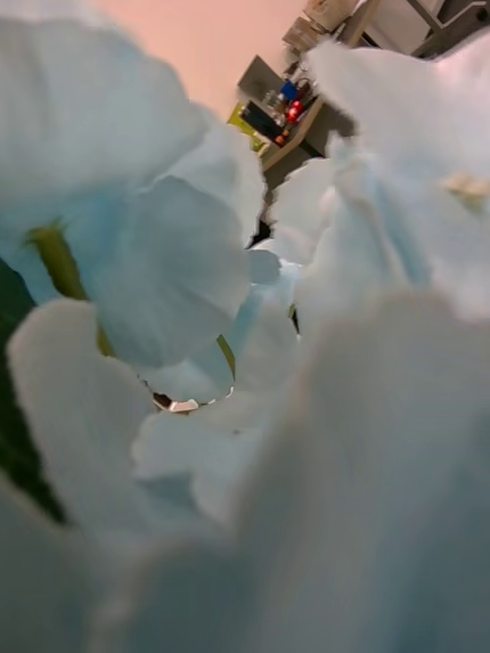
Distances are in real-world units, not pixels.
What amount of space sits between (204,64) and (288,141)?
0.976 m

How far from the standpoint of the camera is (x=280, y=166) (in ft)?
8.883

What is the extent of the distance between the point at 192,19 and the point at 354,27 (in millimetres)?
933

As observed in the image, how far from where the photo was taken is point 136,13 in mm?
2349

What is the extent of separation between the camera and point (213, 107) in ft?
8.304

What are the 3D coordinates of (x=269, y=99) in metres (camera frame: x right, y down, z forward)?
(0.134, -1.247, 2.430)

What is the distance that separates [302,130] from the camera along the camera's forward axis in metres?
1.888

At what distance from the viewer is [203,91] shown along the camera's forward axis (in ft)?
8.210

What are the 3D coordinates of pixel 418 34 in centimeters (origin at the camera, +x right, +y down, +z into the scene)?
(127.5, -214.5, 323.9)

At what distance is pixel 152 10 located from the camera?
7.812 ft

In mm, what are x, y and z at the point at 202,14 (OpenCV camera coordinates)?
(-243, -1779, 2492)

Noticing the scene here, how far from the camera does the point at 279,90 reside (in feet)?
8.499

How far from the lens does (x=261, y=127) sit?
2.087 meters

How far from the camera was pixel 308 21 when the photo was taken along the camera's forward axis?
264.6cm
